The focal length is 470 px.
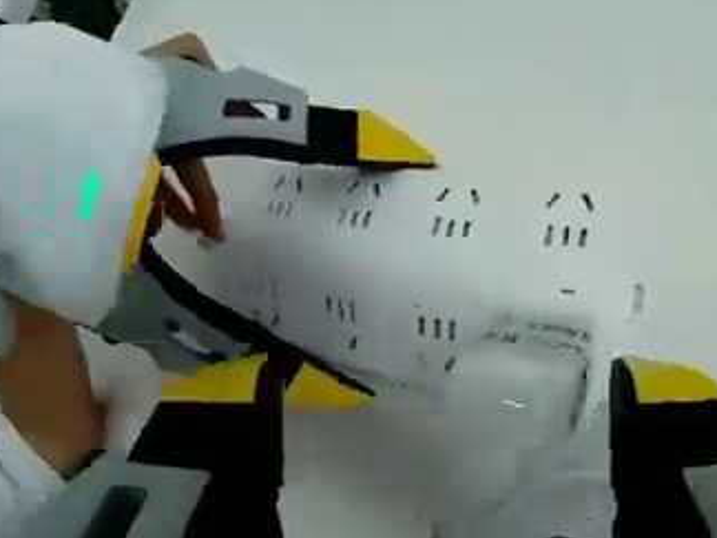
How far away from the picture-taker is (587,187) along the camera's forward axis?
0.182 meters

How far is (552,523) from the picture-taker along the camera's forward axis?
0.174 m

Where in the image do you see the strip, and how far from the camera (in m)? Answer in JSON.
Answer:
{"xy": [501, 277], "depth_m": 0.173}

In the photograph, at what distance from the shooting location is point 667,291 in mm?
161

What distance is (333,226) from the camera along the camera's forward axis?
0.705 ft

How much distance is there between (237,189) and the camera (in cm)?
26.0

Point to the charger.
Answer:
(510,401)

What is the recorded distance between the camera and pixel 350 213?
210 millimetres

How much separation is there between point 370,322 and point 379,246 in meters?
0.033

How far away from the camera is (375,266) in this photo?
0.201 m

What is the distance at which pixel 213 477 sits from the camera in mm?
78

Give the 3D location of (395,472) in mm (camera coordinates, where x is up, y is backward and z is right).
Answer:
(-102, -217, 14)

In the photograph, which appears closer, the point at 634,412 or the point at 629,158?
the point at 634,412

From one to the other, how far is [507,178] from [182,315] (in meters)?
0.151

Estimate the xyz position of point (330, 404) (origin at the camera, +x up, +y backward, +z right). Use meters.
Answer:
(-0.064, -0.216, -0.015)

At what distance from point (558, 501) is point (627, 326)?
0.274ft

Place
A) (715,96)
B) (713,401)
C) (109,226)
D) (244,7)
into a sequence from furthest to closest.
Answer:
1. (244,7)
2. (715,96)
3. (109,226)
4. (713,401)

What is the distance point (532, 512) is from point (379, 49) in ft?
0.838

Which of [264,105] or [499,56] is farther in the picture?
[499,56]
